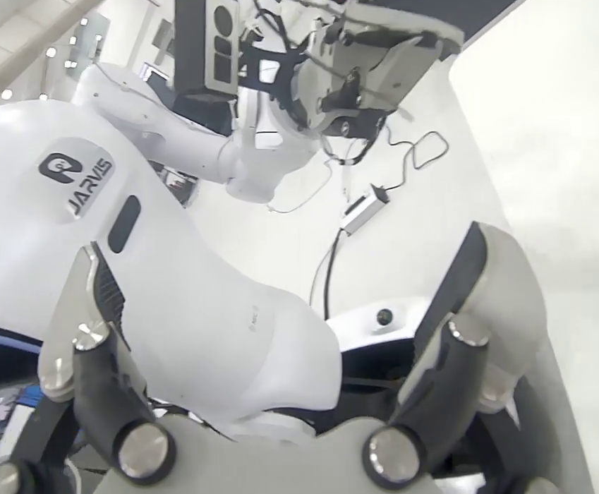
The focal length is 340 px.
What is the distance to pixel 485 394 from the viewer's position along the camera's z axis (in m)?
0.078

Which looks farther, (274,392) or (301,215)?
(301,215)

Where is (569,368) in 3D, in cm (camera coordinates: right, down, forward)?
(26.4, 11.8, 35.1)

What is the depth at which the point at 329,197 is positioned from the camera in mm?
2072

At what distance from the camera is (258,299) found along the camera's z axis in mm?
500

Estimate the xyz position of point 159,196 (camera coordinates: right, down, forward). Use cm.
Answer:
(-16.0, -5.9, 38.5)

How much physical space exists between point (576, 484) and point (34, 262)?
103.7cm

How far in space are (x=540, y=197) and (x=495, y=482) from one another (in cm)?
45.7

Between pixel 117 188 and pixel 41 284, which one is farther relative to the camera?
pixel 117 188

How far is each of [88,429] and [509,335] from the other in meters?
0.094

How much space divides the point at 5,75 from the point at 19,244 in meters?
5.936

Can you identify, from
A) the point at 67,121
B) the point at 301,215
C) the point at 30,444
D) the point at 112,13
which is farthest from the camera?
the point at 112,13

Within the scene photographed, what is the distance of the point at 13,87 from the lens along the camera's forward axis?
4516mm

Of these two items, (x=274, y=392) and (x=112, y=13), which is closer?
(x=274, y=392)

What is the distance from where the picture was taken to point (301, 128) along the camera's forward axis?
30.2 centimetres

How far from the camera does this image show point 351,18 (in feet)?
0.530

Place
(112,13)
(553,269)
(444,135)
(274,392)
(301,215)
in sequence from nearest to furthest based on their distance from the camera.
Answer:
(553,269) → (274,392) → (444,135) → (301,215) → (112,13)

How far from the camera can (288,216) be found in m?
2.338

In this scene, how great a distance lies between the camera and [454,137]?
151.5 cm

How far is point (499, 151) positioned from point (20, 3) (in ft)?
23.024

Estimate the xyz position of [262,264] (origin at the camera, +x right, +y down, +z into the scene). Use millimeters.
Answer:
(-216, 123, 2312)

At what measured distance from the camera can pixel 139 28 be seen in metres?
5.585

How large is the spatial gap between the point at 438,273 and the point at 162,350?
3.702 ft
